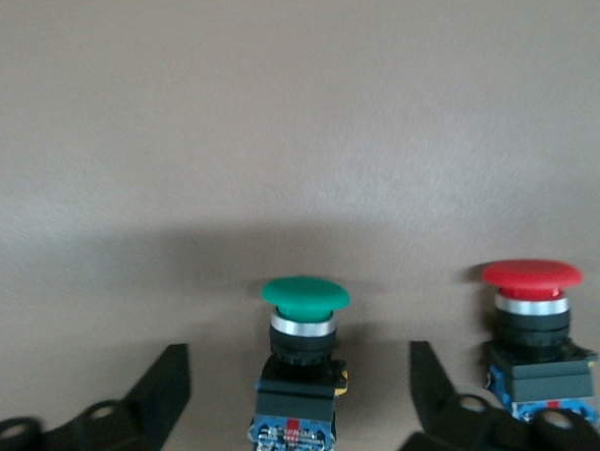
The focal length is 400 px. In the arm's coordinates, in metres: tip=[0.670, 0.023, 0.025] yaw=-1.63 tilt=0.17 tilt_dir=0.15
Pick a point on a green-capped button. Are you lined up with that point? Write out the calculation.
Green-capped button: pixel (302, 355)
Spot straight below the gripper: (299, 351)
Error right in the picture ≈ 0.001 m
Error up in the picture ≈ -0.001 m
Picture right, in the arm's axes = (cos(yaw), sin(yaw)) = (cos(-1.63), sin(-1.63)) = (-0.059, -0.998)
Picture up, in the arm's axes = (-sin(yaw), cos(yaw)) = (0.998, -0.059)
Move = error right * picture right + error up * picture up = 0.001 * (-0.059, -0.998) + (-0.001) * (0.998, -0.059) = (-0.001, -0.001) m
Target = tip + move = (0.670, 0.023) + (-0.001, -0.001) = (0.669, 0.022) m
Length of the move = sqrt((-0.001)^2 + (-0.001)^2) = 0.001 m
Lined up (within 0.02 m)? 0.001 < 0.02, so yes
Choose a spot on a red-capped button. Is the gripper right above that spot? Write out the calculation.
Red-capped button: pixel (532, 329)
Spot straight below the gripper: (299, 351)
Error right in the picture ≈ 0.096 m
Error up in the picture ≈ 0.009 m
Picture right, in the arm's axes = (cos(yaw), sin(yaw)) = (cos(-1.63), sin(-1.63)) = (-0.059, -0.998)
Picture up, in the arm's axes = (-sin(yaw), cos(yaw)) = (0.998, -0.059)
Move = error right * picture right + error up * picture up = 0.096 * (-0.059, -0.998) + 0.009 * (0.998, -0.059) = (0.003, -0.096) m
Target = tip + move = (0.670, 0.023) + (0.003, -0.096) = (0.673, -0.073) m
Length of the move = sqrt(0.003^2 + (-0.096)^2) = 0.096 m
Lined up (within 0.02 m)? 0.096 >= 0.02, so no
